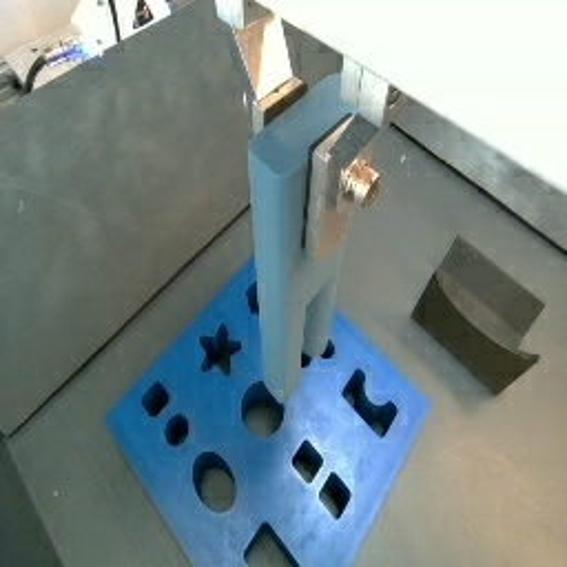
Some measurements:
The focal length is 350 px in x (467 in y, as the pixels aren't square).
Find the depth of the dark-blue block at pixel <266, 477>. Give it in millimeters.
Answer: The camera is 312mm from the dark-blue block at pixel <266, 477>.
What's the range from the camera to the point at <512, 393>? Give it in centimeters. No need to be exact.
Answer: Roughly 41cm from the viewpoint.
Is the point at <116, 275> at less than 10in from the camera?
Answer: no
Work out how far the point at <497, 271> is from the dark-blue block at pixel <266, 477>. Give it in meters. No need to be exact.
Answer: I'd say 0.35m.
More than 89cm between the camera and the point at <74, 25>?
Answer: no
